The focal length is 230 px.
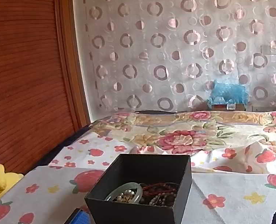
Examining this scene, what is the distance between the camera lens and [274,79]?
179.2cm

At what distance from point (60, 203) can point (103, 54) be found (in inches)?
82.43

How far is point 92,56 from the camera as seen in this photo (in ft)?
7.723

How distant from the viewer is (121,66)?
228.8 centimetres

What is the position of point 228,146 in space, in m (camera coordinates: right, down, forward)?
(0.437, 0.160, 1.017)

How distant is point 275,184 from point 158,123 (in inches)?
45.54

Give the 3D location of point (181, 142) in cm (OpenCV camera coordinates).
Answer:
(22.8, 15.9, 115.8)

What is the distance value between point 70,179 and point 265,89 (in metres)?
1.959

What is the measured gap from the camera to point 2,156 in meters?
0.910

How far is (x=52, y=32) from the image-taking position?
1.283 metres

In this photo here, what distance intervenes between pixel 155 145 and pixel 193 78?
3.757 feet

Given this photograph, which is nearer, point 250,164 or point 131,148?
point 250,164

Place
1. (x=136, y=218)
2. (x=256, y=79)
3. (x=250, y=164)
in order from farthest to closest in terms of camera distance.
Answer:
(x=256, y=79), (x=250, y=164), (x=136, y=218)

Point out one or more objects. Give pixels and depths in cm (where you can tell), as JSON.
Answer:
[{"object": "box", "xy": [138, 213], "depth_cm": 26.2}, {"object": "bangle", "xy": [124, 191]}]

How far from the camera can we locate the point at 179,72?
211.9 cm

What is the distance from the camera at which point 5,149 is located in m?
0.935

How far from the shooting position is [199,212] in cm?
29.6
